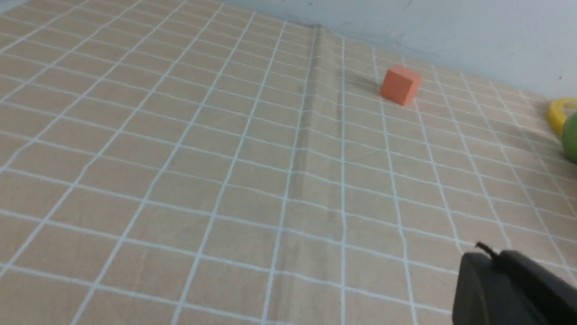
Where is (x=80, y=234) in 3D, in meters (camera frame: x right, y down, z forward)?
(-0.126, 0.044, 0.292)

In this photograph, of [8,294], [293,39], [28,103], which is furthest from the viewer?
[293,39]

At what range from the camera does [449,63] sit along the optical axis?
2.445ft

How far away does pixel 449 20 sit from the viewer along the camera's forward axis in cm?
71.1

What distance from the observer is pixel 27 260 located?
26.8 centimetres

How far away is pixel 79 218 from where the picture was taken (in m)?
0.30

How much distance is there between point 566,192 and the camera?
523mm

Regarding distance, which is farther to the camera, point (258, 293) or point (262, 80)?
point (262, 80)

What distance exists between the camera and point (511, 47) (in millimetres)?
718

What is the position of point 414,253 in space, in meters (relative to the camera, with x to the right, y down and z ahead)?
(0.098, 0.071, 0.361)

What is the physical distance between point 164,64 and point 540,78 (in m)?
0.58

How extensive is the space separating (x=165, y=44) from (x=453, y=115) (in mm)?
377

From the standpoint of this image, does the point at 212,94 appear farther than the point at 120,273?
Yes

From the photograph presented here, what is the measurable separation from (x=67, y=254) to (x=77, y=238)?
0.53 inches

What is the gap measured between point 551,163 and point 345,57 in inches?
12.18

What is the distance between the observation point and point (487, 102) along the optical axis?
2.303 ft

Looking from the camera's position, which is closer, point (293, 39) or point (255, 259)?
point (255, 259)

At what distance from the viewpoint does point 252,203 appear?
1.183ft

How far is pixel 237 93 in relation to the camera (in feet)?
1.67

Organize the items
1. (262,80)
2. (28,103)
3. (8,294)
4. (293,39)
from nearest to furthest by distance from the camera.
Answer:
(8,294)
(28,103)
(262,80)
(293,39)

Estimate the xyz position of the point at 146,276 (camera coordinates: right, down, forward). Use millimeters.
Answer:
(-83, 66, 279)

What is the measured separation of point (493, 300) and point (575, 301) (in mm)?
15

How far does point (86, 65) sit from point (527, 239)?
0.45 metres
